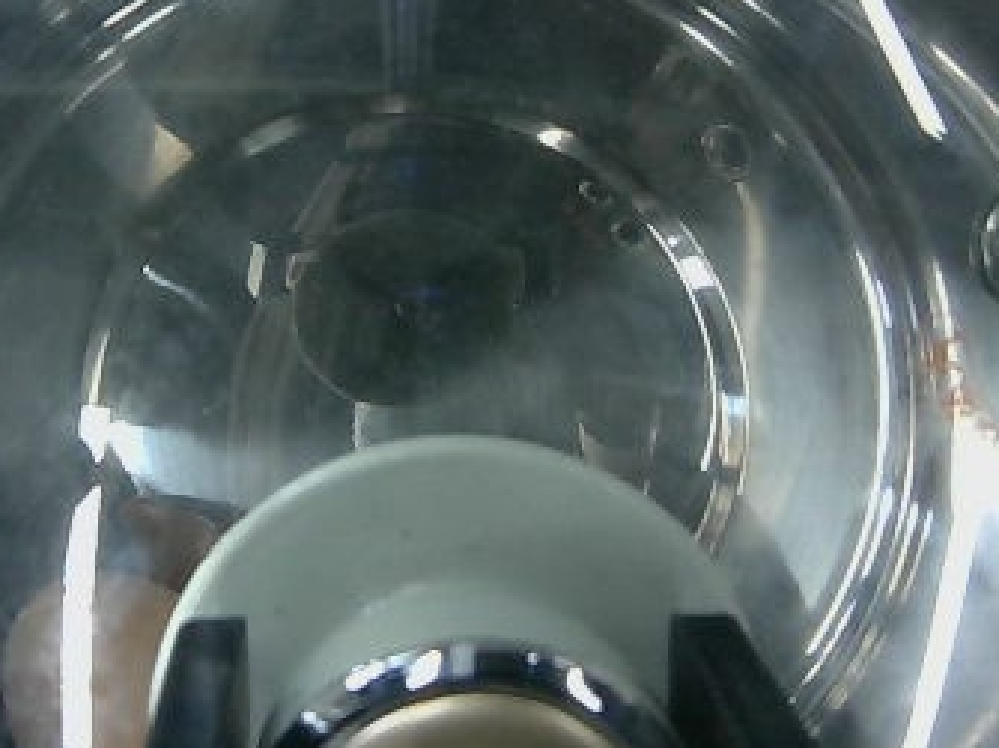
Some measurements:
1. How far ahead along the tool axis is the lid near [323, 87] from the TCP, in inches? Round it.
Around 4 inches.
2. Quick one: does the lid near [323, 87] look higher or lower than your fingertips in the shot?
Higher.
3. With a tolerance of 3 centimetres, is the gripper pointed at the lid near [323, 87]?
Nope.
